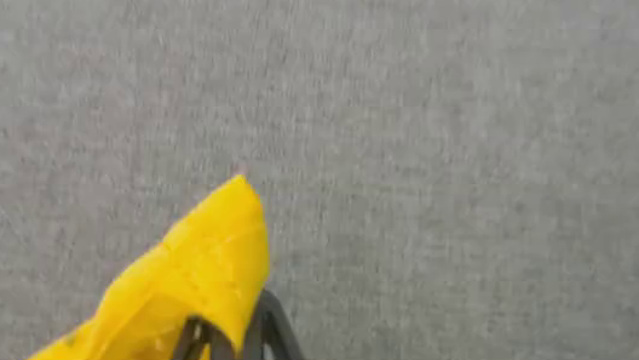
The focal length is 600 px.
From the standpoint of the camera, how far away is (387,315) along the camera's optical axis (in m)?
0.144

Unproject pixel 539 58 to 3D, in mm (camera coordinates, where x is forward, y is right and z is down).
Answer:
(184, 62, -34)

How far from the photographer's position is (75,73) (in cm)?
16.3

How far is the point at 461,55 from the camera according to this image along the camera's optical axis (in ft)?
0.595

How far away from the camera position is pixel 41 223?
5.59 inches

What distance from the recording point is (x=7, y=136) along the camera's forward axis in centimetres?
15.2

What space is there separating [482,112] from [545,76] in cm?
2.3

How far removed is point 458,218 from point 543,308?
2.9 centimetres

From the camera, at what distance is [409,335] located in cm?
14.3

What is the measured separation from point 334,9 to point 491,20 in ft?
0.152

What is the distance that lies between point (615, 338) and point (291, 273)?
79mm

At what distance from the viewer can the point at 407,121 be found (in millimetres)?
169

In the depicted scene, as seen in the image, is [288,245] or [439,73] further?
[439,73]

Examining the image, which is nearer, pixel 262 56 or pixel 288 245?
pixel 288 245

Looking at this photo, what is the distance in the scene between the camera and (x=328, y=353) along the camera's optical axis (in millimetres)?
138

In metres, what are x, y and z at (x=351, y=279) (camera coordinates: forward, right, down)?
(0.147, 0.007, 0.024)

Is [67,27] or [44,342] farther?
[67,27]

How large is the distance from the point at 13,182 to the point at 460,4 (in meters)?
0.138

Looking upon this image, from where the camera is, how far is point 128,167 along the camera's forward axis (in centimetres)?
15.2

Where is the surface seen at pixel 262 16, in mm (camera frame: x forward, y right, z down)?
(180, -17, -48)

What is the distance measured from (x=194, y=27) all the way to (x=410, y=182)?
3.02 inches
